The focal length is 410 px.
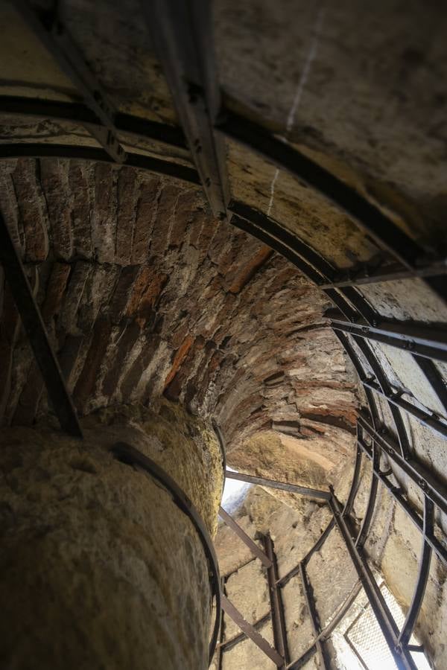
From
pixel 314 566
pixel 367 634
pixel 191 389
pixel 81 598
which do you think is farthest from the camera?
pixel 314 566

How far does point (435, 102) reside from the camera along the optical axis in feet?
2.38

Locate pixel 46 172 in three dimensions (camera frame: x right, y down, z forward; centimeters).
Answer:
(-71, -65, 163)

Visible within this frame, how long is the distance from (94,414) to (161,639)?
1044 millimetres

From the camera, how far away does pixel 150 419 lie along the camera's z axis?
2275 millimetres

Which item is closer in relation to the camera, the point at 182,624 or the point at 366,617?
the point at 182,624

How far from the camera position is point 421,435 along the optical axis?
2.37 meters

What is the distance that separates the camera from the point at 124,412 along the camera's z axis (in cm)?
214

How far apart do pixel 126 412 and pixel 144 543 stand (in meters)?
0.81

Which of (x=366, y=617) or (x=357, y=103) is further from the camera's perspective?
(x=366, y=617)

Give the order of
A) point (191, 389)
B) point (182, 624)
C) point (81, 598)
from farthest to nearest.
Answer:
point (191, 389) → point (182, 624) → point (81, 598)

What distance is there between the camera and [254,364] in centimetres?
357

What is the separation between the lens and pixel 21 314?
151cm

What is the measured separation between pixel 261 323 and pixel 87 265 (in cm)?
159

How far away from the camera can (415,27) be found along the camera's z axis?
24.8 inches

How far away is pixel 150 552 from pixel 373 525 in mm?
3145

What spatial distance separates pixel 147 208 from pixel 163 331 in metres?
0.76

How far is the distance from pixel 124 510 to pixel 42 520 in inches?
12.7

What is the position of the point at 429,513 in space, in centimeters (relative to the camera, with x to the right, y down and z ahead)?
(131, 113, 258)

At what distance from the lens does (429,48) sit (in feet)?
2.13

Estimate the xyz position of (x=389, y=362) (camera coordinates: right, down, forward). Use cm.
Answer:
(87, 14, 215)

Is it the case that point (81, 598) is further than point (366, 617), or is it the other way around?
point (366, 617)

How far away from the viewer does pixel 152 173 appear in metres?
1.73
